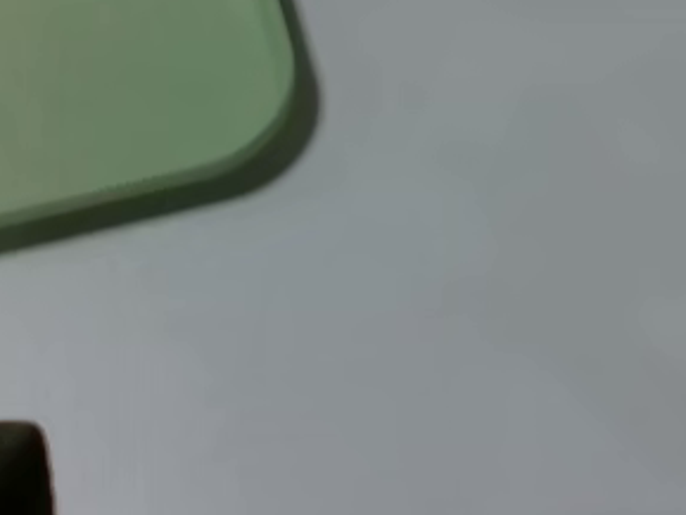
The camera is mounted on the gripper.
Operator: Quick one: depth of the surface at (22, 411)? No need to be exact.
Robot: 38 centimeters
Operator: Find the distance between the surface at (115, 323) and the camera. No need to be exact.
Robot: 39 centimeters
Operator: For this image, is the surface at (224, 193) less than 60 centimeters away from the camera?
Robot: yes
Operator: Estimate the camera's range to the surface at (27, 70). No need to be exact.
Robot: 42 centimeters
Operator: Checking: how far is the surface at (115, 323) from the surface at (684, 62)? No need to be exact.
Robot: 18 centimeters
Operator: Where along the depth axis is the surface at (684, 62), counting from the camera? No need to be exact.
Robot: 42 centimeters
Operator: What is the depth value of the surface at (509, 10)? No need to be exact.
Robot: 43 centimeters
